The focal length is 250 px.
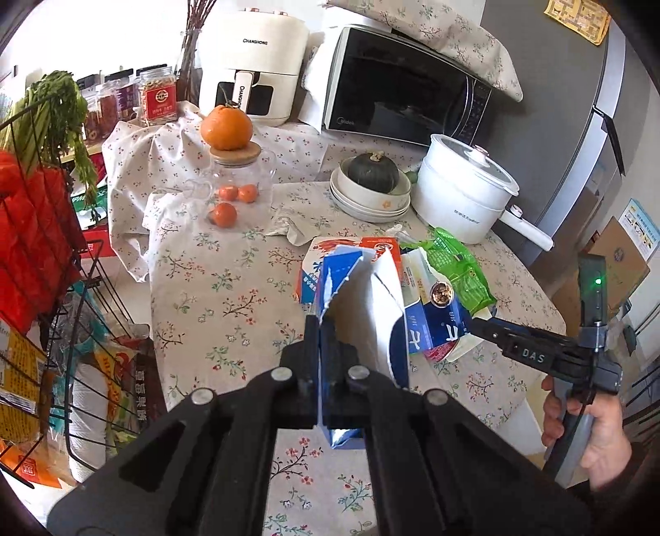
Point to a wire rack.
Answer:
(45, 289)

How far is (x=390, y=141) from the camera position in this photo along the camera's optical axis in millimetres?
587

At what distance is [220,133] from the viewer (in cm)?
31.0

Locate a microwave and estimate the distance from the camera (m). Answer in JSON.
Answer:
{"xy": [404, 95], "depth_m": 0.468}

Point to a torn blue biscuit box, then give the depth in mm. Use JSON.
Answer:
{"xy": [363, 313], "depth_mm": 123}

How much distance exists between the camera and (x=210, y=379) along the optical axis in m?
0.235

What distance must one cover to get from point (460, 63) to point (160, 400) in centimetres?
87.0

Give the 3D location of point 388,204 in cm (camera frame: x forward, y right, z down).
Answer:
(44.8, 12.7, -10.1)

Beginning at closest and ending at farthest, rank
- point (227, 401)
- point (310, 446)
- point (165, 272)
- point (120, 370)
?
point (227, 401), point (310, 446), point (120, 370), point (165, 272)

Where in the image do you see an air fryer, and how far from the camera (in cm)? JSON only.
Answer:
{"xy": [252, 74], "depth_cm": 38.4}

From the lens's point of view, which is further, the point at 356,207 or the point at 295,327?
the point at 356,207

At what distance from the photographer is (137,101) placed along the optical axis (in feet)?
1.383

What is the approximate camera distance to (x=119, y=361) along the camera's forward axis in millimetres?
232

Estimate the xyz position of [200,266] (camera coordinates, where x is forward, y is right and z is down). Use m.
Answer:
(0.337, -0.171, 0.010)

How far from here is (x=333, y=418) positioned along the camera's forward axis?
6.5 centimetres

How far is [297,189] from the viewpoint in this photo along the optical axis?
1.725 ft

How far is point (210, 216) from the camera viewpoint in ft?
1.318

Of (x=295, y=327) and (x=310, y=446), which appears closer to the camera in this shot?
(x=310, y=446)

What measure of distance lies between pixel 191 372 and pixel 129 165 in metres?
0.471

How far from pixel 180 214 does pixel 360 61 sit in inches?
17.88

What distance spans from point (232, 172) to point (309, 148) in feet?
0.841
